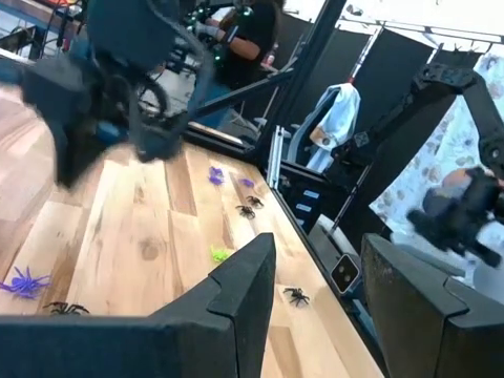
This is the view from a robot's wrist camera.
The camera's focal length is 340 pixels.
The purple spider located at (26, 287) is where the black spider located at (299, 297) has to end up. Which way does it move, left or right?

left

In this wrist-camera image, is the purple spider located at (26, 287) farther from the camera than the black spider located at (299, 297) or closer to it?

closer

